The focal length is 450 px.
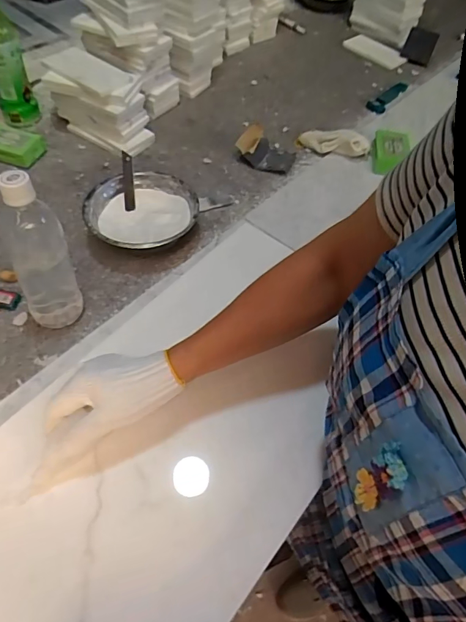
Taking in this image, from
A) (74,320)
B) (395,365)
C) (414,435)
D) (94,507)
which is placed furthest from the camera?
(74,320)

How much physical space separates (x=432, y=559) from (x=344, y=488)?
0.109 m

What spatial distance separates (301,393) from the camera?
0.520m

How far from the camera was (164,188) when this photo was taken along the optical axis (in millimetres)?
723

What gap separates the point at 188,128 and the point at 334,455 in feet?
2.453

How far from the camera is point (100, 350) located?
55.7 cm

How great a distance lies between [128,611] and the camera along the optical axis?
0.397 metres

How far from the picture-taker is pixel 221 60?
112.0 centimetres

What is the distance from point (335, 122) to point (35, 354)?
76.9 centimetres

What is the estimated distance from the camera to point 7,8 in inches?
44.28

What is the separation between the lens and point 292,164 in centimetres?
84.8

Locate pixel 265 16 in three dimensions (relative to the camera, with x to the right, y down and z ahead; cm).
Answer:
(8.6, -77.3, 117.4)

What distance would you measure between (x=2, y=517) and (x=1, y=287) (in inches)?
12.59

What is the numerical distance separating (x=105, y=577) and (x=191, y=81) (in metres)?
0.930

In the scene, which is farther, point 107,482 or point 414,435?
point 107,482

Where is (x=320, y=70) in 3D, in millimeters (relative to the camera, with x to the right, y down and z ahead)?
(221, -605, 1123)

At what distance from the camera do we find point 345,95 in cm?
104.5

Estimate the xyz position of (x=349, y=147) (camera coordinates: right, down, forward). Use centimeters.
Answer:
(21.7, -30.4, 83.2)

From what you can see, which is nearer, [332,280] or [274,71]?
[332,280]

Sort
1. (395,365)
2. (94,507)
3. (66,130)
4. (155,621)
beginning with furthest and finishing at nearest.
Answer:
(66,130) → (94,507) → (155,621) → (395,365)

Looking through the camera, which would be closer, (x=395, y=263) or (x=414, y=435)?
(x=414, y=435)

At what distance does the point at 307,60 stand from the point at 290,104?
24.5 centimetres

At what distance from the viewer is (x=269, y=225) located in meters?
0.724
